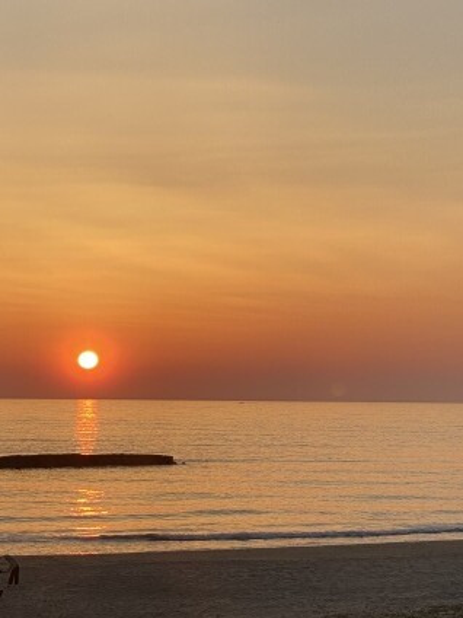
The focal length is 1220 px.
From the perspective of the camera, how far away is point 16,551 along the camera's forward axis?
6082cm

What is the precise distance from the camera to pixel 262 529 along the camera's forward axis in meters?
77.1

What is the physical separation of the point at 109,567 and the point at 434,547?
19.8 meters

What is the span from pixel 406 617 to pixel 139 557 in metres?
23.6

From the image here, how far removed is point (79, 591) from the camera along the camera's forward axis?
41.6 metres

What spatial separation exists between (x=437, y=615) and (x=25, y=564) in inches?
921

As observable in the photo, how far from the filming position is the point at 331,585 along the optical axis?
43390 mm

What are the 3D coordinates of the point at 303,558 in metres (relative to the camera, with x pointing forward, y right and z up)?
(53.31, 3.17, -10.99)

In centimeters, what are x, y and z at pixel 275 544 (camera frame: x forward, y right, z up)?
(6826, 250, -1324)

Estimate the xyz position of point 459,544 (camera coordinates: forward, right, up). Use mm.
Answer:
(63372, 11911, -12284)

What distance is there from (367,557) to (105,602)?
18.8m

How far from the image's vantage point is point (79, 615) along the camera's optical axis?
117 ft

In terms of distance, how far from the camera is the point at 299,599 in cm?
3974

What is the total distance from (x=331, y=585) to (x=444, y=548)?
1811cm

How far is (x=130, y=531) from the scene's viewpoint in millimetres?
73721

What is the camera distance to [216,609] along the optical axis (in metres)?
36.9

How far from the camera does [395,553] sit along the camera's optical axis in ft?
189
